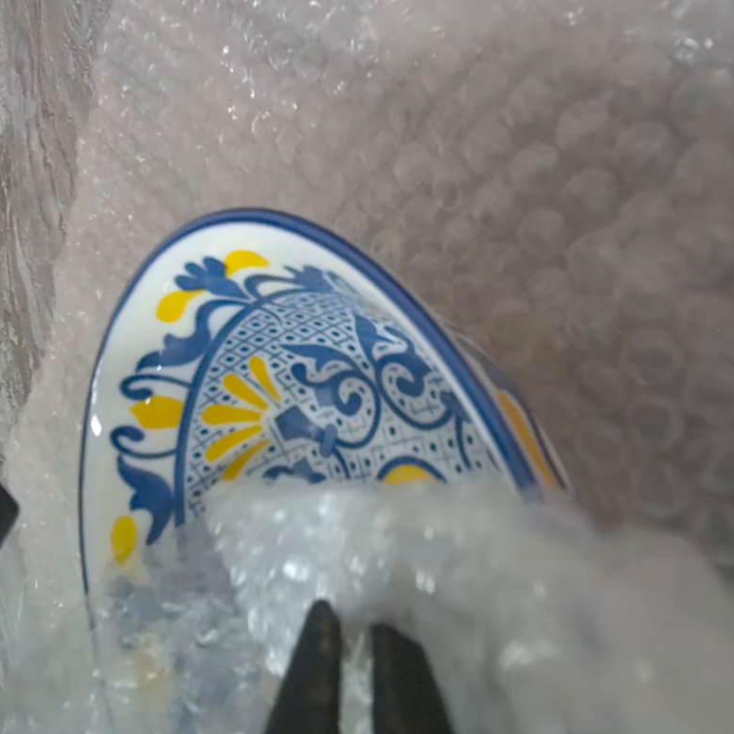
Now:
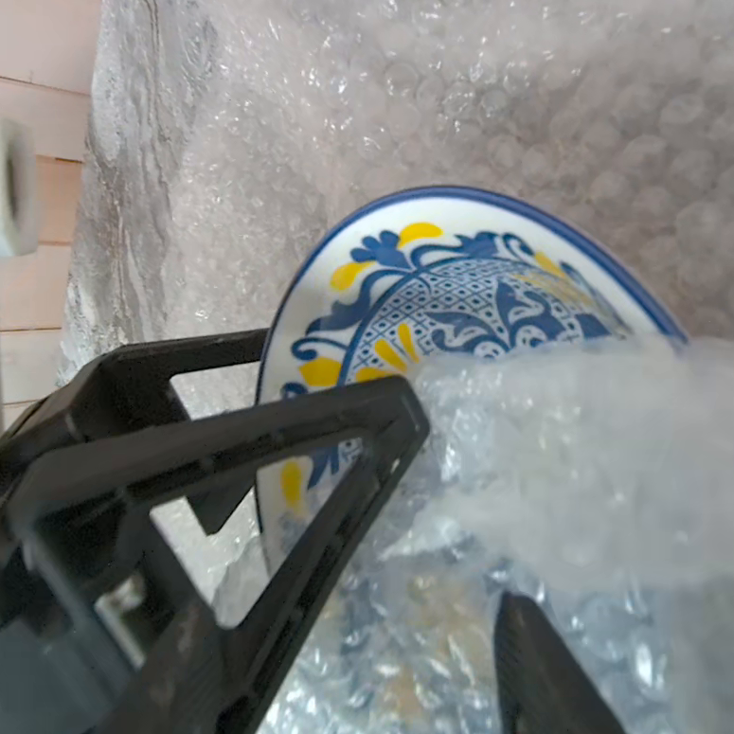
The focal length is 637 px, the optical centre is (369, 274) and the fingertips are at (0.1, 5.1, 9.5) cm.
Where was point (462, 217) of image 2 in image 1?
[285, 249]
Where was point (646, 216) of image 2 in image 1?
[535, 242]
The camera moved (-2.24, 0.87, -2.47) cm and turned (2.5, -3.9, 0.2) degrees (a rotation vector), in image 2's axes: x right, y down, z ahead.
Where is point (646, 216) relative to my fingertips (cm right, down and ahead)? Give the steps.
In image 1: (535, 242)
Lens distortion: small
Without the rotation = (535, 242) rotated by (-2.5, 3.9, -0.2) degrees = (582, 269)
Disparity in x = 582 − 646 = -64 px
Pixels from centre = 582 − 369 = 213 px
Depth = (focal length × move right − pixels from centre × move ahead) / disparity = (637 × (-2.24) − 213 × (-2.47)) / (-64) = (-1426.88 − (-526.11)) / (-64) = -900.77 / (-64) = 14.1 cm
Right of the camera = (x − centre x) × depth / focal length = (646 − 369) × 14.1 / 637 = 6.1 cm
Down from the camera = (y − centre y) × depth / focal length = (216 − 274) × 14.1 / 637 = -1.3 cm
Offset = (right, down, depth) − fingertips = (6.1, -1.3, 14.1) − (0.1, 5.1, 9.5) = (6.0, -6.4, 4.6) cm
Would the fingertips close on that exact spot? no
